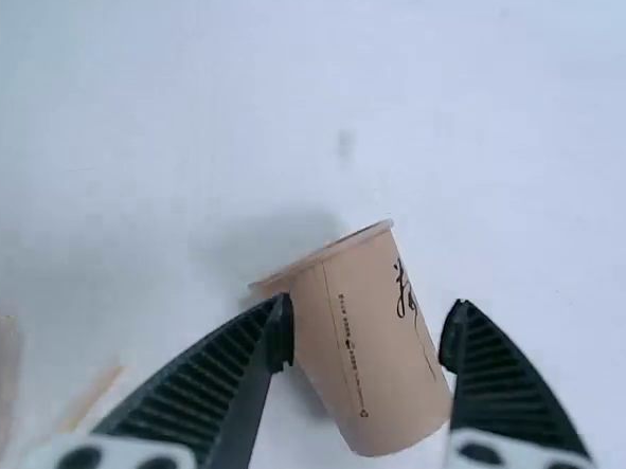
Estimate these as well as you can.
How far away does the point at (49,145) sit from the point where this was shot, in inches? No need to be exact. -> 10 inches
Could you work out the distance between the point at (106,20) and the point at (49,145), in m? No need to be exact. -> 0.08 meters
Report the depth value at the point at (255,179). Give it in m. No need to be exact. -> 0.27 meters
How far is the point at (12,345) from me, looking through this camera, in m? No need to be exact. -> 0.23 meters
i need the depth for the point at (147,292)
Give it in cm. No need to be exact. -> 25 centimeters
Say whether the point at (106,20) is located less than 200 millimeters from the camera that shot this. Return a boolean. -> false
